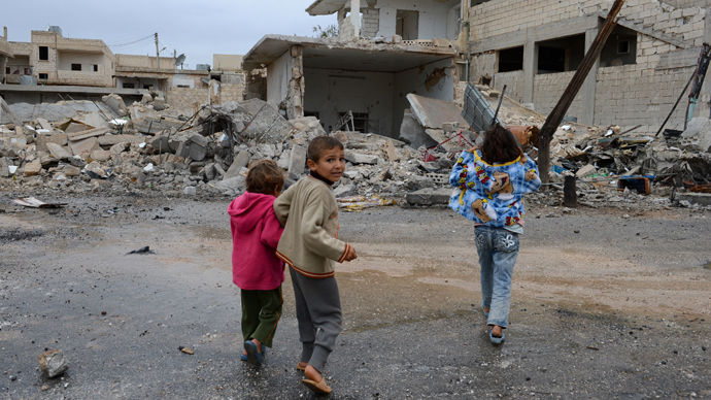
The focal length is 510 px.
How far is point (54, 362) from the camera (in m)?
2.549
